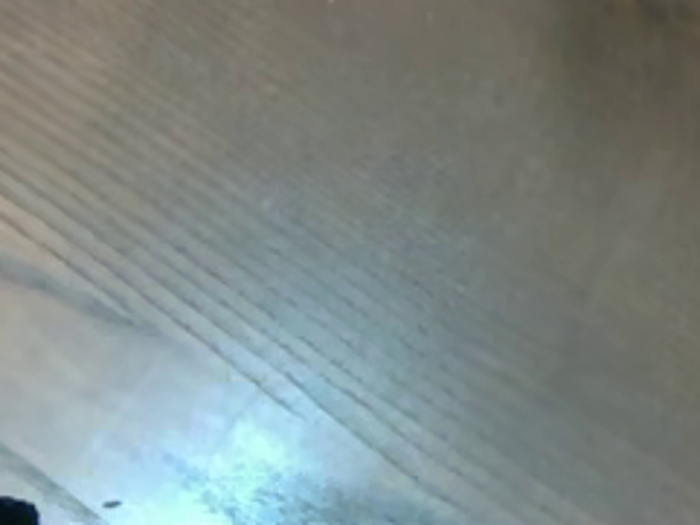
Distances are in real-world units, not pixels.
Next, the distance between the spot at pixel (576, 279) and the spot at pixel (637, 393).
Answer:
4.4 centimetres
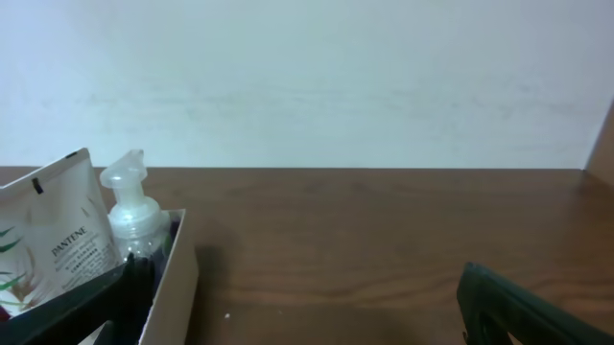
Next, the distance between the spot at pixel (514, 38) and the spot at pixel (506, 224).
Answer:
31.8 centimetres
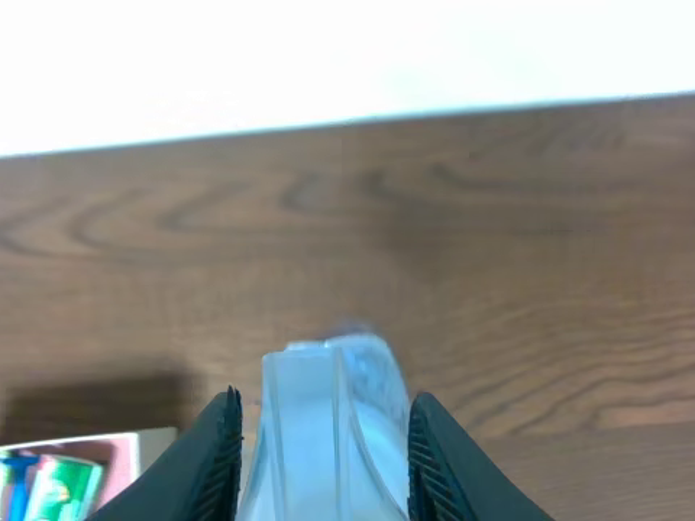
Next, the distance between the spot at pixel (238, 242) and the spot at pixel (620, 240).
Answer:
40.2 centimetres
